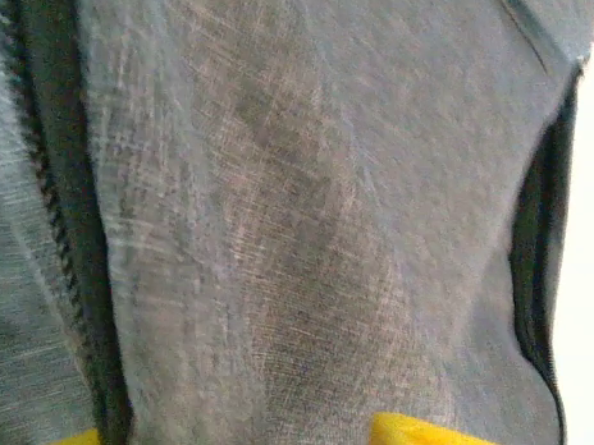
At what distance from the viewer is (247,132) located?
10.0 cm

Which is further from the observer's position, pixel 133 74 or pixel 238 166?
pixel 238 166

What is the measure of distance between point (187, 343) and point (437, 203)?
129mm

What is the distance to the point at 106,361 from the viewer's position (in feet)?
0.205

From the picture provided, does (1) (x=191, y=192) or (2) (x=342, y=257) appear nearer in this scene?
(1) (x=191, y=192)

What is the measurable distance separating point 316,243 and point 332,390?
0.035 metres

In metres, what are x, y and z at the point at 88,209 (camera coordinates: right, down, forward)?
(-0.026, -0.002, 0.062)

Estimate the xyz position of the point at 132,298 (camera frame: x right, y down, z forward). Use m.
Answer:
(-0.022, 0.010, 0.064)

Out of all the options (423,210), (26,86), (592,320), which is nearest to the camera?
(26,86)

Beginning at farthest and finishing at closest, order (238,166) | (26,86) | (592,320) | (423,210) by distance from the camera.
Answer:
(592,320) → (423,210) → (238,166) → (26,86)

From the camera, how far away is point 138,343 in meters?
0.064

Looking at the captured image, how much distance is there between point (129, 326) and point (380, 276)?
6.7 centimetres

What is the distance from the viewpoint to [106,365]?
6.2 cm

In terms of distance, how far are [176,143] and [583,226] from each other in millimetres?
727

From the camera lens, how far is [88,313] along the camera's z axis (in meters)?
0.062

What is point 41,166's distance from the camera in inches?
2.38

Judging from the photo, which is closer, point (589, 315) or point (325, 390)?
point (325, 390)

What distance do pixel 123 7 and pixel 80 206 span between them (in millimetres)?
26

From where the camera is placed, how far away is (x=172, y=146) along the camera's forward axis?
0.224 feet

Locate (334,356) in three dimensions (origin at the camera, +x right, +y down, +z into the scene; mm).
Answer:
(9, 31, 115)

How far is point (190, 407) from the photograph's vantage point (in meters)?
0.069

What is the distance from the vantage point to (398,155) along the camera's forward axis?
161 millimetres
